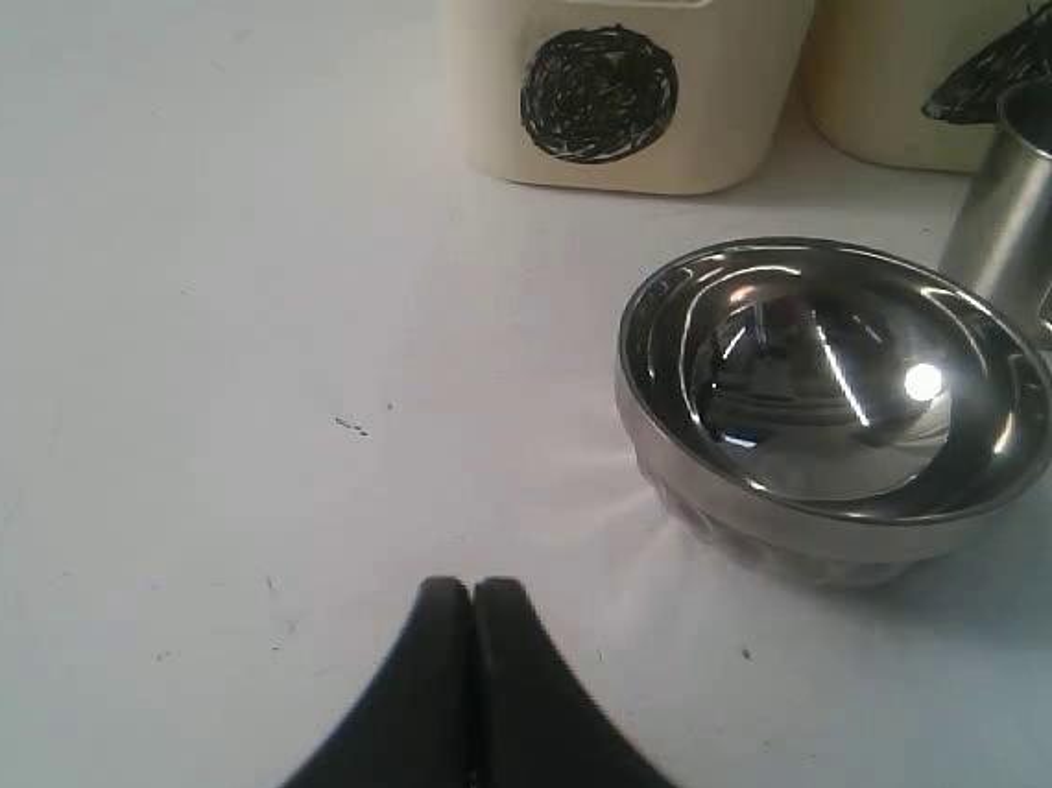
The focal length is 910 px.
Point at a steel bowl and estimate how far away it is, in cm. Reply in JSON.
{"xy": [833, 406], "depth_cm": 27.5}
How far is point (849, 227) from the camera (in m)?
0.412
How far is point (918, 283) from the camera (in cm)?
27.6
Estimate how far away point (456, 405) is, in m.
0.333
